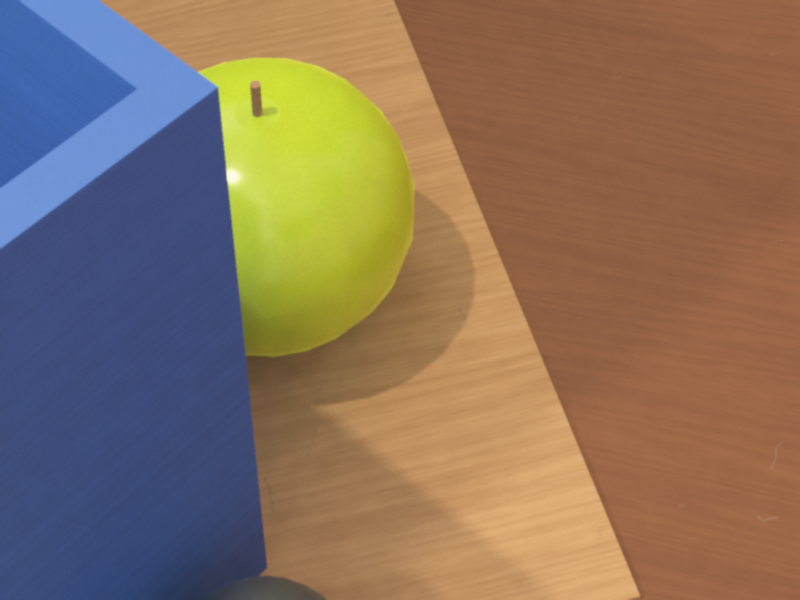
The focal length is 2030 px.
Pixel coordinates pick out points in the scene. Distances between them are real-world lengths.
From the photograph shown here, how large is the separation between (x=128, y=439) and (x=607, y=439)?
15.6cm

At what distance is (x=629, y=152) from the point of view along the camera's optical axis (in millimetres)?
574

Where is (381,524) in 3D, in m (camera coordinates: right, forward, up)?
(-0.005, 0.498, -0.055)

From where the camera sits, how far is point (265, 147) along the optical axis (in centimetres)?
48.1

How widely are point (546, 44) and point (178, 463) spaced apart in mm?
225

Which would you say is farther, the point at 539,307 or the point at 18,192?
the point at 539,307

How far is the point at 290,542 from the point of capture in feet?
1.625

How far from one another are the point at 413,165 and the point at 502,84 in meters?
0.042

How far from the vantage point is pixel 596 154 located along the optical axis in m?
0.573

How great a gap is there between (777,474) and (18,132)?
0.214 meters

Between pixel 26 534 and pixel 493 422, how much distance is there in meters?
0.157

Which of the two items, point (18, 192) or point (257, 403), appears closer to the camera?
point (18, 192)

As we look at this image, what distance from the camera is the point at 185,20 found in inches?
23.70

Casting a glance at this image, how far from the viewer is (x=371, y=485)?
505 millimetres

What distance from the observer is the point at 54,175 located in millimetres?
343

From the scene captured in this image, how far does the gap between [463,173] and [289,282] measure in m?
0.100

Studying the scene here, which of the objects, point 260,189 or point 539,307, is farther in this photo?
point 539,307

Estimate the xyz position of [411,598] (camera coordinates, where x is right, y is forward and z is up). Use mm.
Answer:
(3, 486, -72)

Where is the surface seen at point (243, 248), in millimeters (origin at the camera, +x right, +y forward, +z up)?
(-37, 478, 12)

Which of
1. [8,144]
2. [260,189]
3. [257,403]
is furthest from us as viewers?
[257,403]

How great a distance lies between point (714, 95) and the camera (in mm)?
587

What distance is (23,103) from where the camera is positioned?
0.396m

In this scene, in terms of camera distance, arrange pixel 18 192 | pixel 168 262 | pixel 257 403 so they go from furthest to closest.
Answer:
1. pixel 257 403
2. pixel 168 262
3. pixel 18 192
